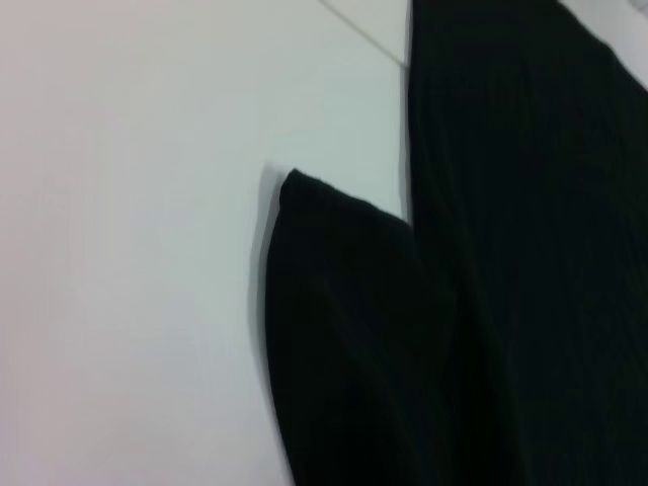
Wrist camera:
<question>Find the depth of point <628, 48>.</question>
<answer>793 mm.</answer>
